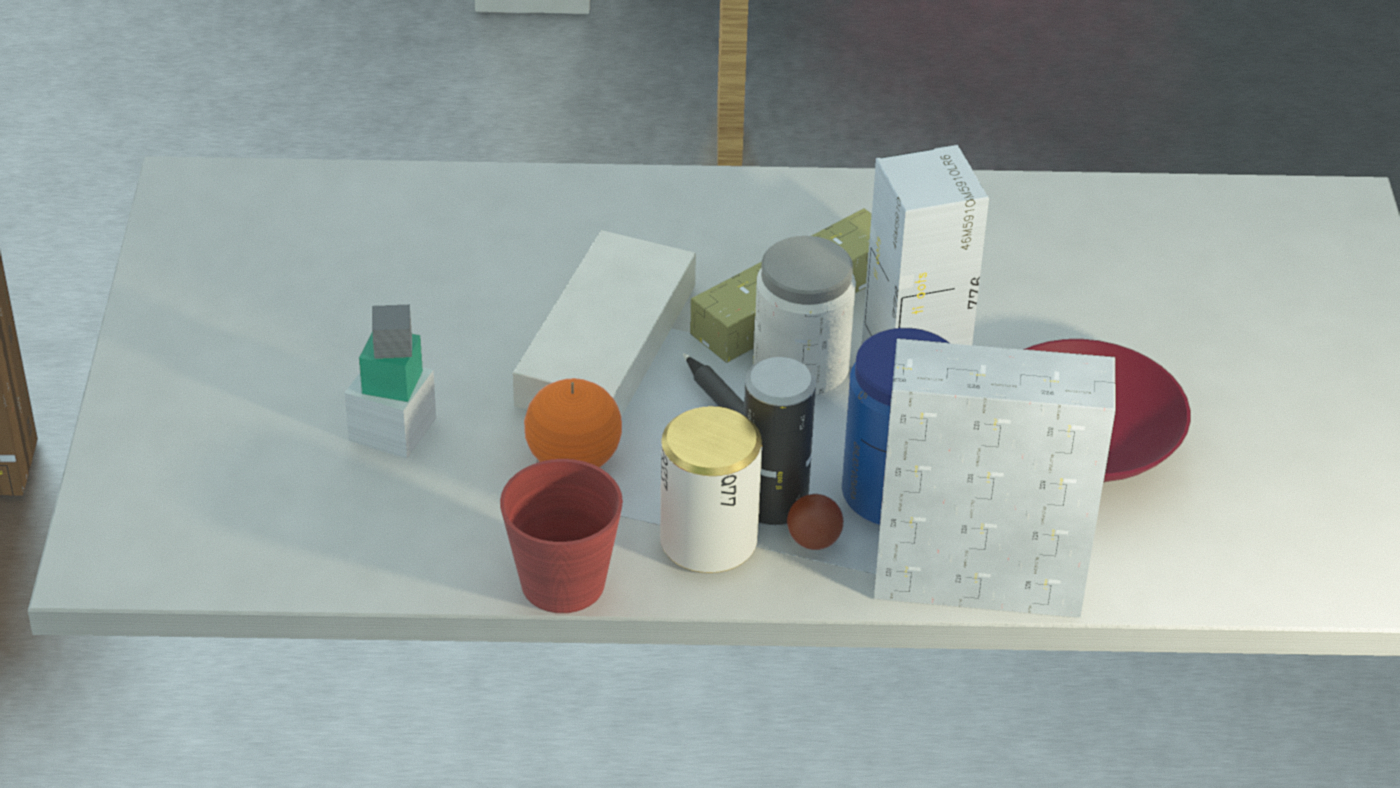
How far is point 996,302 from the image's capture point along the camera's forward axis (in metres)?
2.288

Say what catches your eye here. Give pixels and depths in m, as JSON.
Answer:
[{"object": "jar", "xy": [806, 307], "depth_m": 2.128}, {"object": "cube", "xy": [391, 417], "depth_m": 2.108}]

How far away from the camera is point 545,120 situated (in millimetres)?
3866

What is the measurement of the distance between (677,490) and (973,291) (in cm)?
30.9

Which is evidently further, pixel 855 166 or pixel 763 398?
pixel 855 166

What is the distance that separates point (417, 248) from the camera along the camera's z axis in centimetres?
232.6

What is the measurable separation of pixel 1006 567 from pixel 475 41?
219.2 centimetres

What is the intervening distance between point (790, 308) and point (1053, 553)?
0.998ft

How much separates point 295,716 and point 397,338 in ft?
3.482

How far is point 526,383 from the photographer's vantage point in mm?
2156

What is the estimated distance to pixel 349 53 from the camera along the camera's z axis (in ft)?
13.054

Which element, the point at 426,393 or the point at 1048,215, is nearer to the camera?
the point at 426,393

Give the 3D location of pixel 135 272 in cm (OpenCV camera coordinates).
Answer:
(-47.9, -10.3, 229.5)

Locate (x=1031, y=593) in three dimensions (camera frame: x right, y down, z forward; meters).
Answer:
(0.246, 0.148, 2.005)

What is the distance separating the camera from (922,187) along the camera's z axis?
2.076 meters

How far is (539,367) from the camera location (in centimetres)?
215.8

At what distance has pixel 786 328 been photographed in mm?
2142

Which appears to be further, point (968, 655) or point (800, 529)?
point (968, 655)
